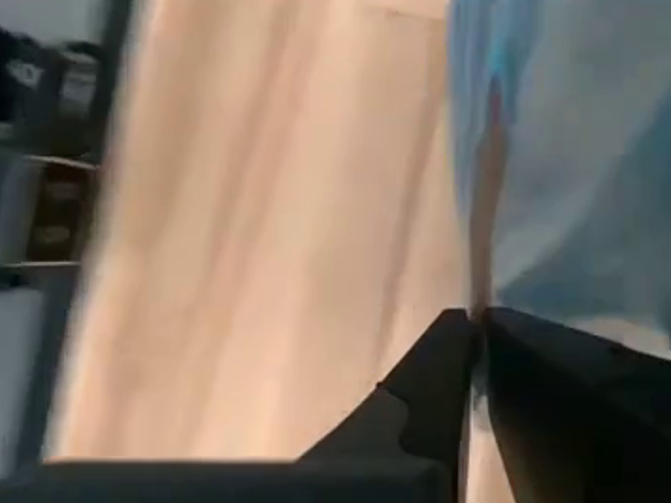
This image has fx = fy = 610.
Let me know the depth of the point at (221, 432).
The distance between the lens and the point at (221, 432) is 28.3 cm.
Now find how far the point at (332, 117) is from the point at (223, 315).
The distance of the point at (223, 315) from the point at (332, 117) is about 10.0 cm.
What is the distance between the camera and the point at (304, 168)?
Along the camera's viewing axis, the point at (304, 168) is 27.2 cm out.
